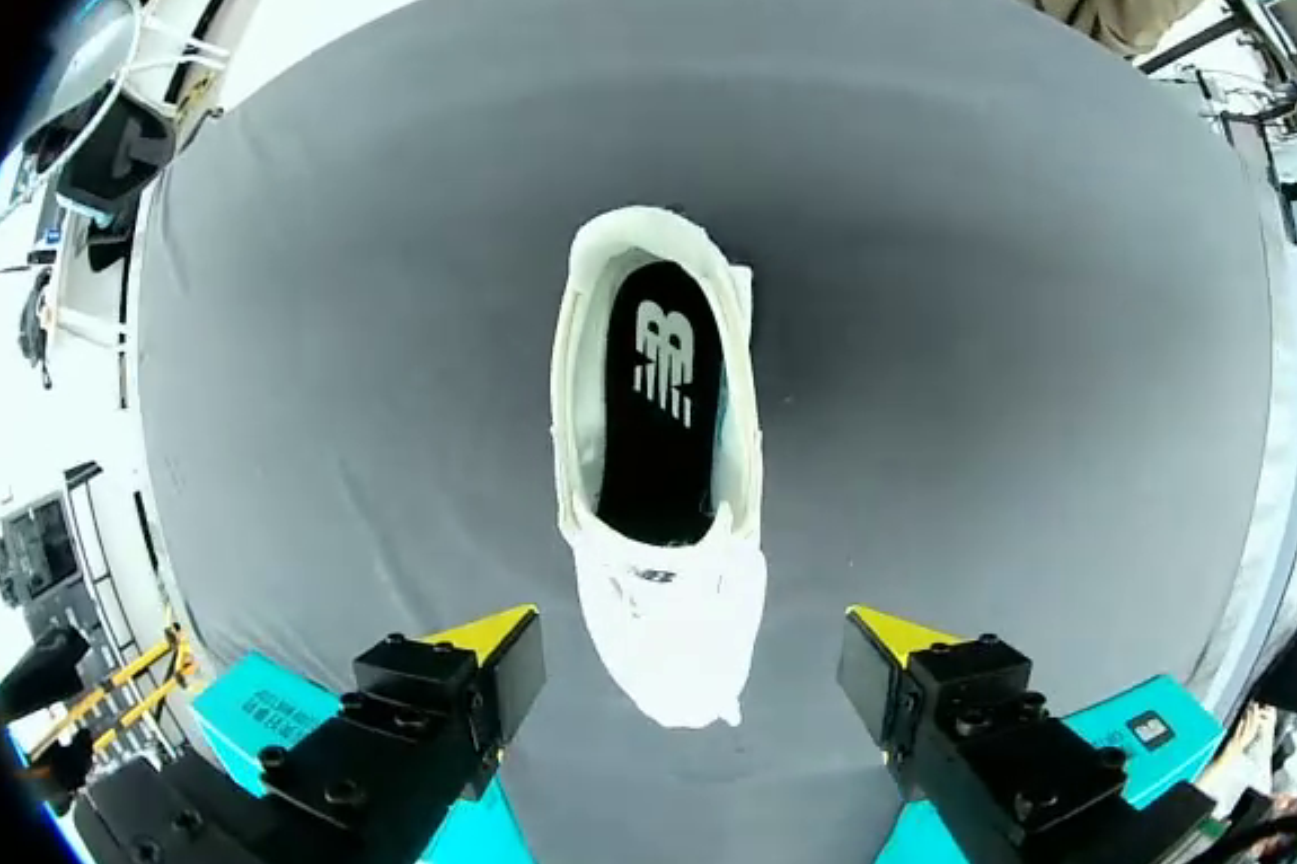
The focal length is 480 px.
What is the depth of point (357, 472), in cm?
29.1
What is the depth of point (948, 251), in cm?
24.7
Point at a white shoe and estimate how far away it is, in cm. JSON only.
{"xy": [650, 377], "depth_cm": 22.9}
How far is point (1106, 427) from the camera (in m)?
0.26
